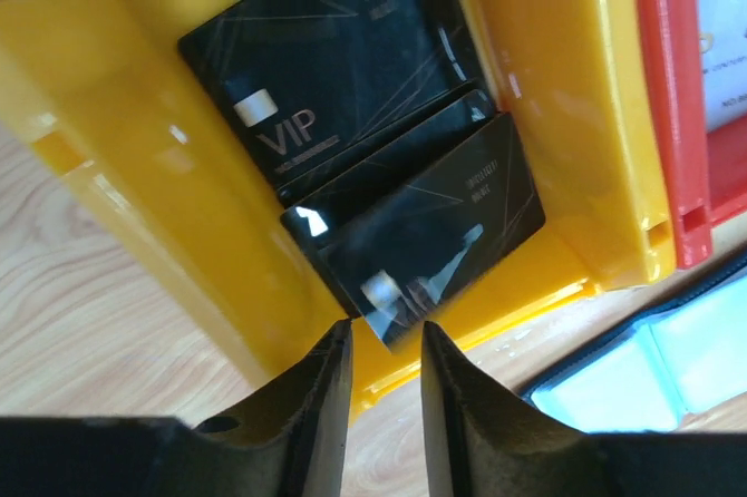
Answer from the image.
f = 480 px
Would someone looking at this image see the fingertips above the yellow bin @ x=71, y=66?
No.
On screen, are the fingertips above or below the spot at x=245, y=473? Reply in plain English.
The fingertips appear above the spot at x=245, y=473 in the image.
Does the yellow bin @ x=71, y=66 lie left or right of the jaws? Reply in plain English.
The yellow bin @ x=71, y=66 is positioned to the gripper's left.
